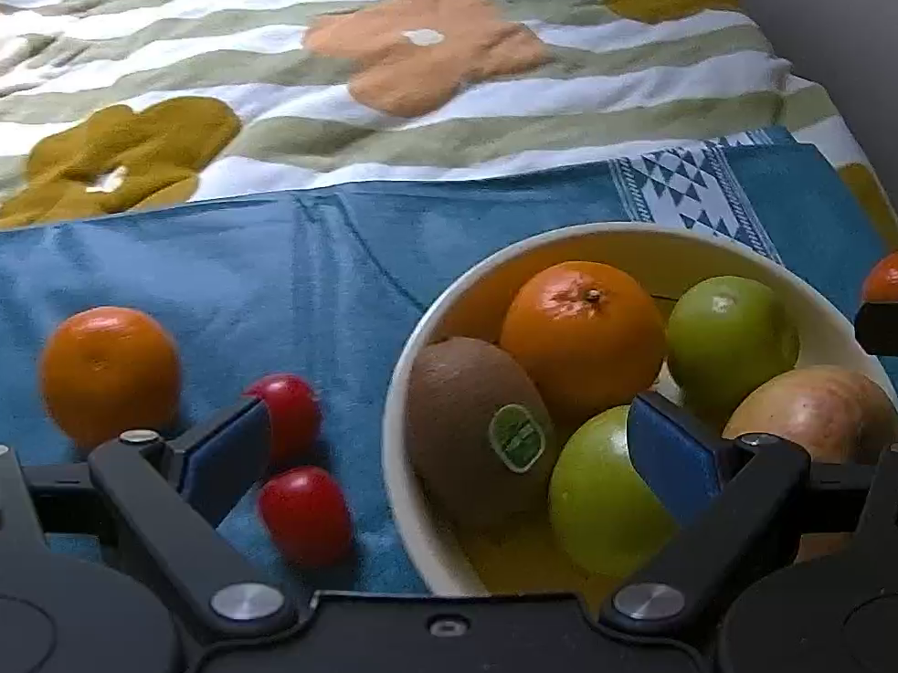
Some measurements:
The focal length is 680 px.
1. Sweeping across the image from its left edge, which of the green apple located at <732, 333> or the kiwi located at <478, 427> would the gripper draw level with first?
The kiwi
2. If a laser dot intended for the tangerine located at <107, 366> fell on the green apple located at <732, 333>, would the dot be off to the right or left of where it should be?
Right
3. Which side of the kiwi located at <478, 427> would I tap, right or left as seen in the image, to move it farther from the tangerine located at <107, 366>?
Left
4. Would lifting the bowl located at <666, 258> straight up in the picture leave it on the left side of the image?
No
